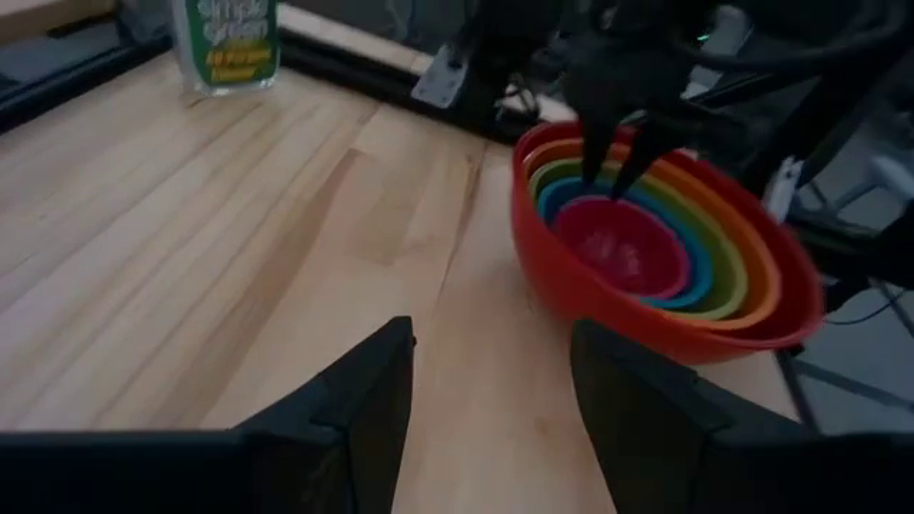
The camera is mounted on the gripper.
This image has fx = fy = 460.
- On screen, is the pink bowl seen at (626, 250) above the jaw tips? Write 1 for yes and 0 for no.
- 1
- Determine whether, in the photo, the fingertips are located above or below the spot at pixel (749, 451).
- above
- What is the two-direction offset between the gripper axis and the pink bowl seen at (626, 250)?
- right: 14.2 cm, down: 8.2 cm
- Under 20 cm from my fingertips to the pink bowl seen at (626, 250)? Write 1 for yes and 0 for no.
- 0
